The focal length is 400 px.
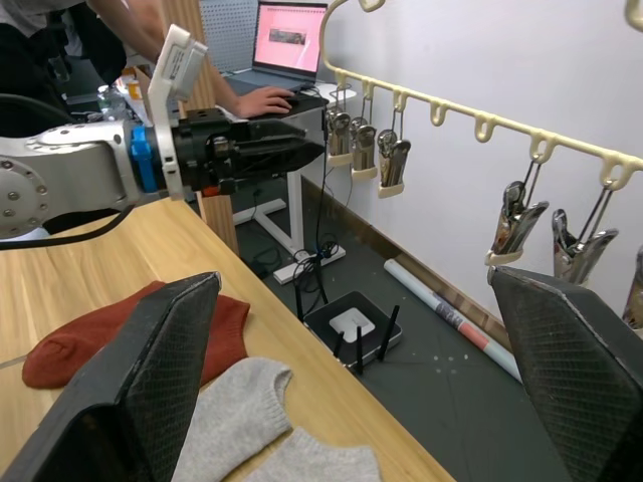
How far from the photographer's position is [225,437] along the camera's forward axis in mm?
333

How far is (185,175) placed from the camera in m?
0.293

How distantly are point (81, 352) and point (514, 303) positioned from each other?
466mm

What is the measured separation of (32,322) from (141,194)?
1.096 ft

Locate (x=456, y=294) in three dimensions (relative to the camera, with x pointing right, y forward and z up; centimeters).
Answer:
(44.4, 130.1, -18.4)

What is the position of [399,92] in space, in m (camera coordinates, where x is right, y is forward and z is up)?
(0.064, 0.330, 0.124)

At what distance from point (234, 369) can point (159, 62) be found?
288 millimetres

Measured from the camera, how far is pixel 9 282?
0.551 meters

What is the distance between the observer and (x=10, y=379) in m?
0.414

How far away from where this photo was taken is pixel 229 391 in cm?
37.5

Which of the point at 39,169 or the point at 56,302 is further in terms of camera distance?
the point at 56,302

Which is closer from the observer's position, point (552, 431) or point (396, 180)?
point (552, 431)

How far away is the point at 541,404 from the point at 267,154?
0.858ft

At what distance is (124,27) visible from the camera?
0.770 m

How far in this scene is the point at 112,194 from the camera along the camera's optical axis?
10.89 inches

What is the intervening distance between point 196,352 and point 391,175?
1.120 feet

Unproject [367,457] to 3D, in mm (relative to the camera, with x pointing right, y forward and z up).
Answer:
(36, 323, -181)

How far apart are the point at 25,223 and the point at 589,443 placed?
30.6 centimetres

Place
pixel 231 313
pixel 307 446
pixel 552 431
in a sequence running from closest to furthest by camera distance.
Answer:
1. pixel 552 431
2. pixel 307 446
3. pixel 231 313

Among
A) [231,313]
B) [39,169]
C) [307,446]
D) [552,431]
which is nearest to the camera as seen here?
[552,431]

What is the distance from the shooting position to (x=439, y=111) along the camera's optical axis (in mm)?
344

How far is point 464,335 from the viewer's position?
4.194 ft

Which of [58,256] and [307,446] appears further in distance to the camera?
[58,256]
